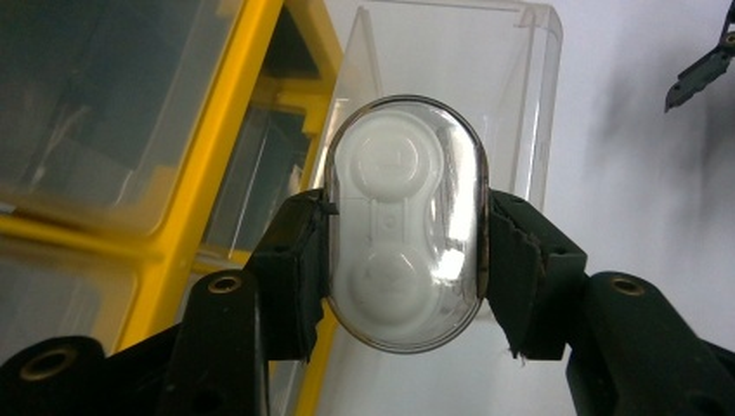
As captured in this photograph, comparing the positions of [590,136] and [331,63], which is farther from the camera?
[590,136]

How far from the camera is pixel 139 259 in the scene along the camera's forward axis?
110mm

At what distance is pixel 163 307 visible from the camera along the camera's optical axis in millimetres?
116

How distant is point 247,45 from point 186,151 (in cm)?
4.6

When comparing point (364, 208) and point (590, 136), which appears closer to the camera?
point (364, 208)

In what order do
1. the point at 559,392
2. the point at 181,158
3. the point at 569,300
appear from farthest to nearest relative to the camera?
the point at 559,392, the point at 181,158, the point at 569,300

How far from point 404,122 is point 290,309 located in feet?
0.154

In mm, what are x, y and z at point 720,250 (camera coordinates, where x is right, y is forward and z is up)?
(262, 278, -31)

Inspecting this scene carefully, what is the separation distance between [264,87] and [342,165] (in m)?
0.177

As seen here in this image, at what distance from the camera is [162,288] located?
11.5 cm

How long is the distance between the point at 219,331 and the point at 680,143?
37.8 centimetres

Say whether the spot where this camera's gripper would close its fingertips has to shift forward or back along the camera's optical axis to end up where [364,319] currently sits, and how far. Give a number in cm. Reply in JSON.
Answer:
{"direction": "back", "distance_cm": 3.3}

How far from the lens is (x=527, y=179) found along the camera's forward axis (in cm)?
12.3

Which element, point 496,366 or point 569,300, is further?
point 496,366

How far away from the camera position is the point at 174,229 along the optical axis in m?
0.118

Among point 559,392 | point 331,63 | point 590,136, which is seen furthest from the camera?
point 590,136

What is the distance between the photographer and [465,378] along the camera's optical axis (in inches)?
11.21

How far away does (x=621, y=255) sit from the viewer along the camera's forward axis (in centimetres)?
28.9

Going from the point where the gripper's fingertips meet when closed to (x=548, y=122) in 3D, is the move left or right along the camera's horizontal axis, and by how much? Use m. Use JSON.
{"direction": "right", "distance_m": 0.053}

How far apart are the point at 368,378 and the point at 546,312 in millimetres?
257

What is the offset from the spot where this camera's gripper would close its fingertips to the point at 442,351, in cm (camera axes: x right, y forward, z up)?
(4.9, 17.9, -10.4)

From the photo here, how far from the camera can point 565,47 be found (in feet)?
1.128

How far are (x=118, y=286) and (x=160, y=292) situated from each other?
1.2 centimetres

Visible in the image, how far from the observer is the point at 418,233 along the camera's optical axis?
8.2 cm

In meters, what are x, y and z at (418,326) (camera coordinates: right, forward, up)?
(0.011, 0.080, -0.025)

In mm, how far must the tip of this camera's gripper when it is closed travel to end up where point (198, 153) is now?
73

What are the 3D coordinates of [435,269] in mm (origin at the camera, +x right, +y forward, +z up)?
(15, 82, -13)
